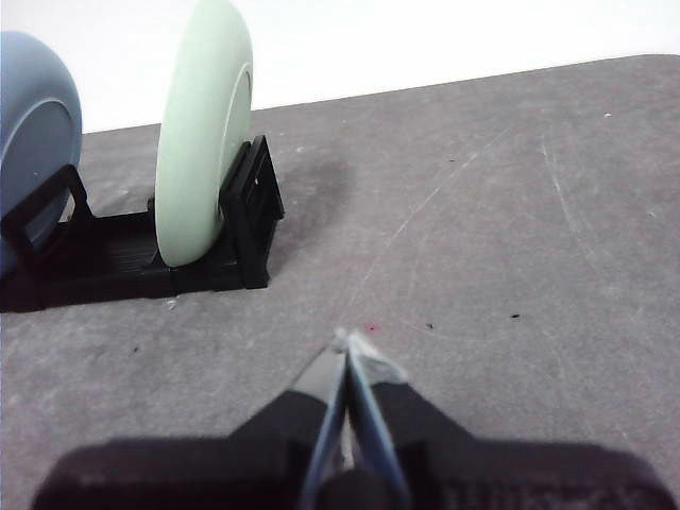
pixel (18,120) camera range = 32.7 cm
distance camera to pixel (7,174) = 33.4 cm
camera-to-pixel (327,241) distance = 40.6 cm
